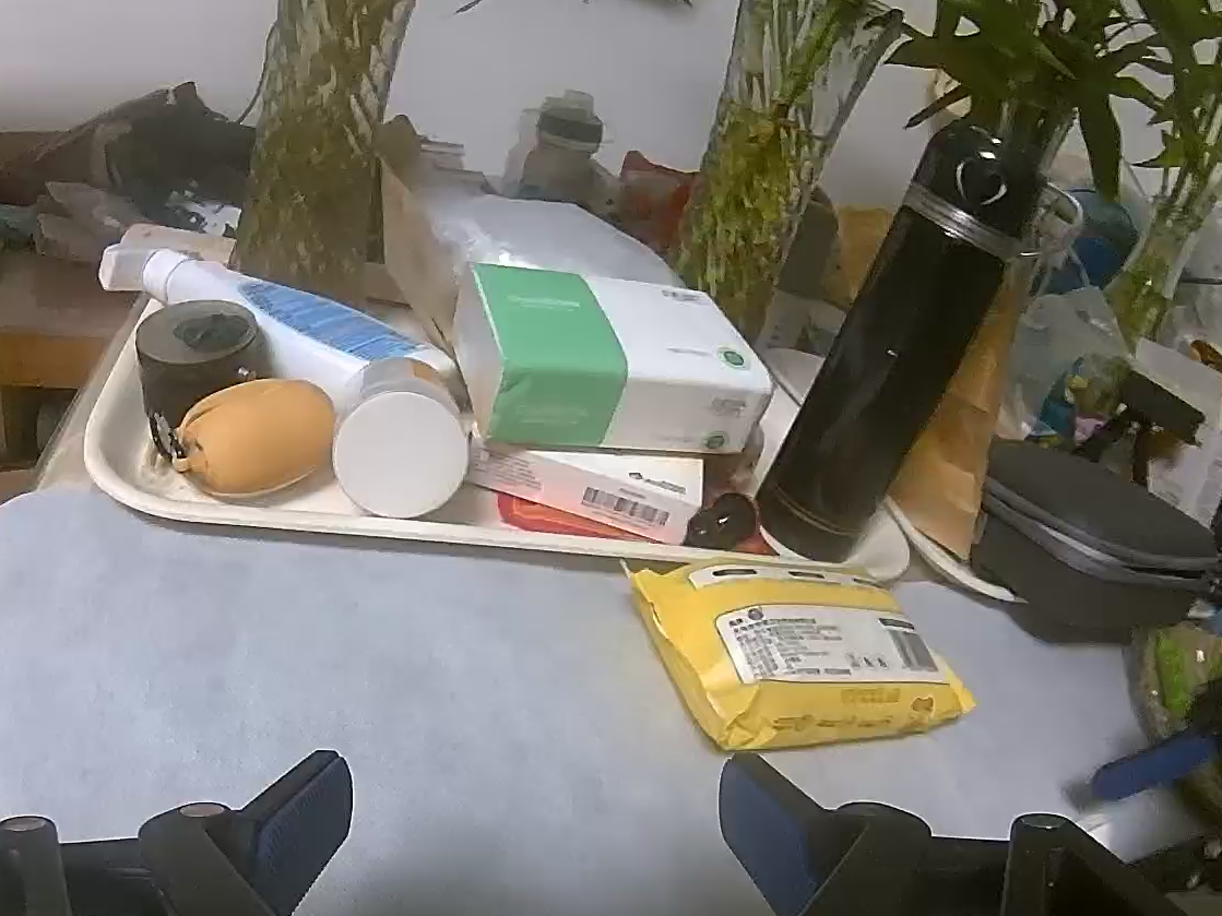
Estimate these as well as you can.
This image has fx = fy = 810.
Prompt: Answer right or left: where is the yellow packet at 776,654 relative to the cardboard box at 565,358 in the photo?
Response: right

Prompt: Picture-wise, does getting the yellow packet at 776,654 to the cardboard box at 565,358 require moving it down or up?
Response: up

